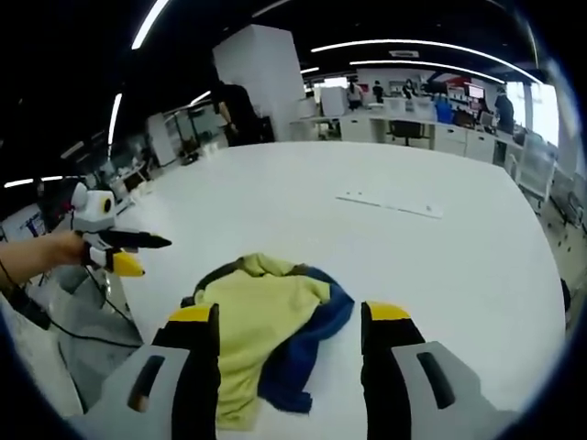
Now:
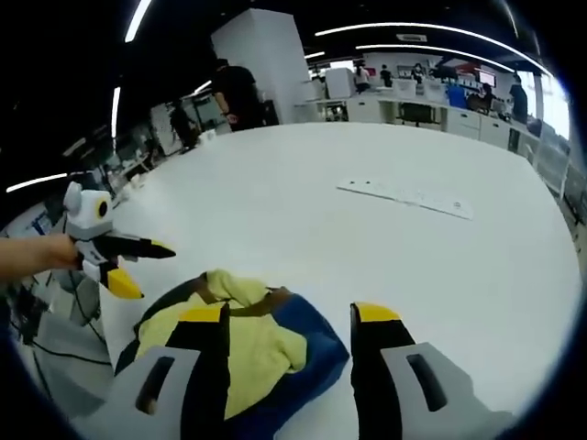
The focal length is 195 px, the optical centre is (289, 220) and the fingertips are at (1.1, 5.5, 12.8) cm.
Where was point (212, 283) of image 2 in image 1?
[249, 262]
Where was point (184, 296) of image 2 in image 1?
[227, 273]
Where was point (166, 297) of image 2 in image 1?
[213, 274]
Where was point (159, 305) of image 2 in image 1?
[208, 279]
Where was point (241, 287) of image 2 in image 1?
[275, 263]
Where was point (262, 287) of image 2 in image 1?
[290, 263]
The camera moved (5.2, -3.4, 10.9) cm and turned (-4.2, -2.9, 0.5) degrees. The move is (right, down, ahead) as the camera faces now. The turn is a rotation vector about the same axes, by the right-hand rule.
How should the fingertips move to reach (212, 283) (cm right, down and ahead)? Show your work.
Same point in image 1: (249, 262)
Lens distortion: too large to triangulate
Depth by eye ≈ 24.5 cm
Right of the camera ≈ -10.8 cm
Down from the camera ≈ 8.8 cm
From the fingertips = (right, down, depth) - fingertips = (-10.8, 8.8, 24.5) - (1.1, 5.5, 12.8) = (-11.9, 3.3, 11.7) cm
Is that point where the fingertips would close? no
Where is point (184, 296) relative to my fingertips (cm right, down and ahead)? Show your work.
Same point in image 1: (227, 273)
Lens distortion: too large to triangulate
Depth by eye ≈ 22.9 cm
Right of the camera ≈ -14.7 cm
Down from the camera ≈ 10.6 cm
From the fingertips = (right, down, depth) - fingertips = (-14.7, 10.6, 22.9) - (1.1, 5.5, 12.8) = (-15.8, 5.1, 10.1) cm
Is that point where the fingertips would close? no
